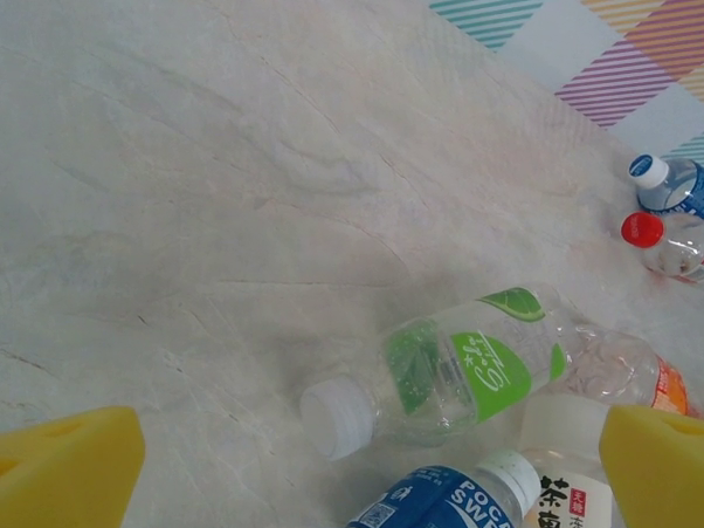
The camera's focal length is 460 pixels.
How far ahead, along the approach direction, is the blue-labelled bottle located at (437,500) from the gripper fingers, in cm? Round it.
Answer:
6 centimeters ahead.
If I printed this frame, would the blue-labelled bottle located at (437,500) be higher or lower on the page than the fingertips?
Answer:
In the frame, the blue-labelled bottle located at (437,500) appears lower than the fingertips.
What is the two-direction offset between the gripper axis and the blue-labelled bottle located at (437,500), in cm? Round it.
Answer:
Move the gripper 3 centimeters right and 10 centimeters down.
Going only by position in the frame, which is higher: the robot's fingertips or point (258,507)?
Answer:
In the frame, the robot's fingertips appear higher than point (258,507).
